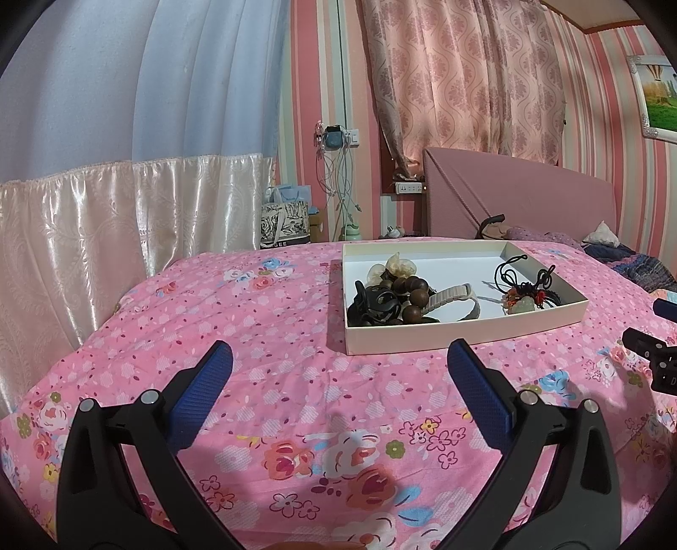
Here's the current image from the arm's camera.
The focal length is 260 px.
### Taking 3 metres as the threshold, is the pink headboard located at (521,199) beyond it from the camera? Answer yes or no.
no

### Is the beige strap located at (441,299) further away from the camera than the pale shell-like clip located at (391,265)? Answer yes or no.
no

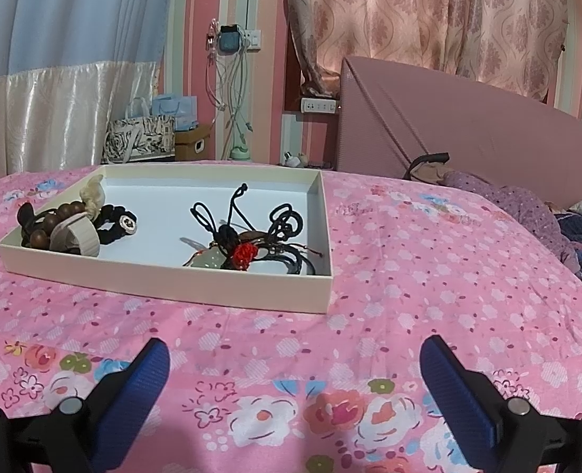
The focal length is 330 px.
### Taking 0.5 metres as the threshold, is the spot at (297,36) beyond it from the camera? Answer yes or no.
yes

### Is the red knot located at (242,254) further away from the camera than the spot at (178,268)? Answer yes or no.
yes

